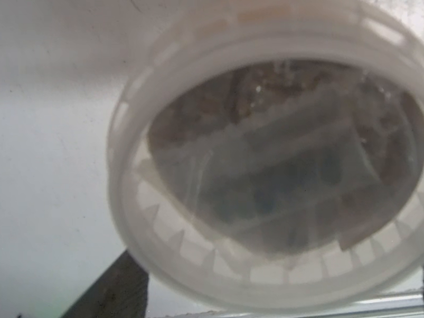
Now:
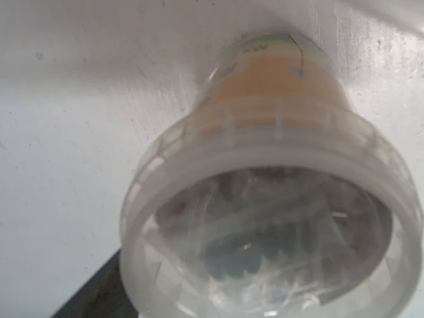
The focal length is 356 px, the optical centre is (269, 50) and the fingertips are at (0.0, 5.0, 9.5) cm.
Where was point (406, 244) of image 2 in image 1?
out of view
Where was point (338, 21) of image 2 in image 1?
out of view
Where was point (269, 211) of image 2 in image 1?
[284, 138]
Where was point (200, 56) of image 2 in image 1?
out of view
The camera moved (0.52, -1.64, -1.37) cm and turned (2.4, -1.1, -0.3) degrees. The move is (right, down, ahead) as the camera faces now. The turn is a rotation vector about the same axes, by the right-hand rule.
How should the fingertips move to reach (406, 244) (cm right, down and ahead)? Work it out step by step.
In image 1: out of view, so can't triangulate
Depth ≈ 8.5 cm
Right of the camera ≈ 3.2 cm
Down from the camera ≈ 4.3 cm
From the fingertips = (right, down, depth) − fingertips = (3.2, 4.3, 8.5) − (0.0, 5.0, 9.5) = (3.2, -0.7, -1.0) cm
Between the fingers? maybe
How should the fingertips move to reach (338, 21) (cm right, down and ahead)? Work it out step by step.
In image 1: out of view, so can't triangulate
Depth ≈ 12.2 cm
Right of the camera = (x − centre x) × depth / focal length = (338 − 269) × 12.2 / 356 = 2.4 cm
Down from the camera = (y − centre y) × depth / focal length = (21 − 50) × 12.2 / 356 = -1.0 cm
From the fingertips = (right, down, depth) − fingertips = (2.4, -1.0, 12.2) − (0.0, 5.0, 9.5) = (2.4, -6.0, 2.7) cm
Between the fingers? no
